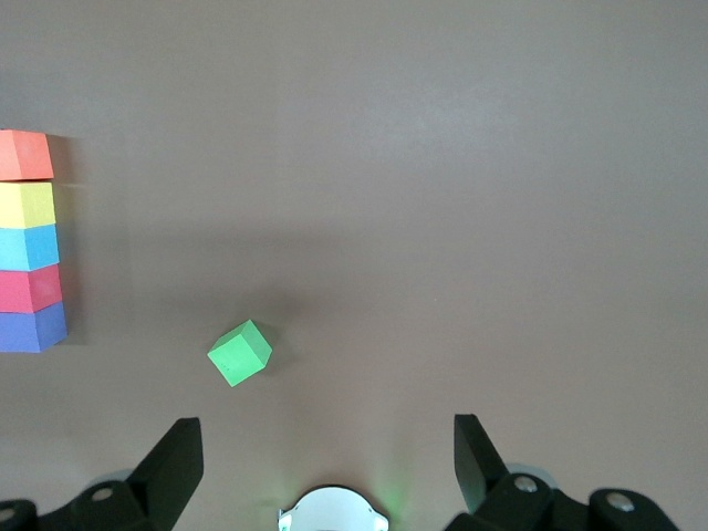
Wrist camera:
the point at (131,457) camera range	71.7 cm
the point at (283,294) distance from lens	65.0 cm
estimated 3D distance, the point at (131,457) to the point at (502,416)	62.5 cm
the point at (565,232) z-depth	62.5 cm
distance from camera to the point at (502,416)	69.6 cm
